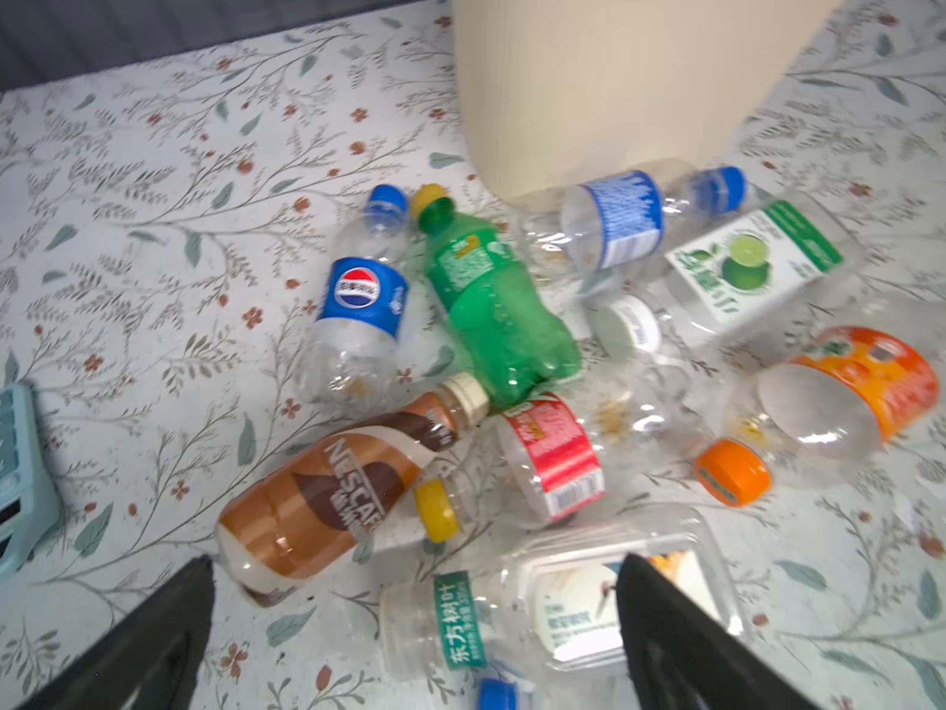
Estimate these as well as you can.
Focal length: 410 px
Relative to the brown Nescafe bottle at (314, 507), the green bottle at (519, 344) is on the right in the image.
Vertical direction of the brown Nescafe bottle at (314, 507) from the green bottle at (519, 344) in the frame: down
